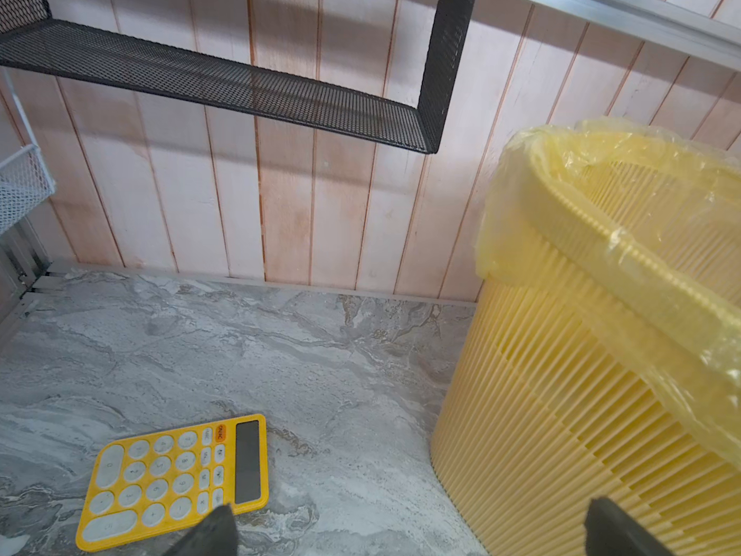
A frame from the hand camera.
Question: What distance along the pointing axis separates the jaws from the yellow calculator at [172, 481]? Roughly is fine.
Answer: Around 15 centimetres to go.

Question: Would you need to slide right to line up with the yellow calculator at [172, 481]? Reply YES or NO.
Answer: NO

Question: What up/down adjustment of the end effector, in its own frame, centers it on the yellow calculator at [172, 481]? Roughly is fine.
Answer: It's 17 centimetres down.

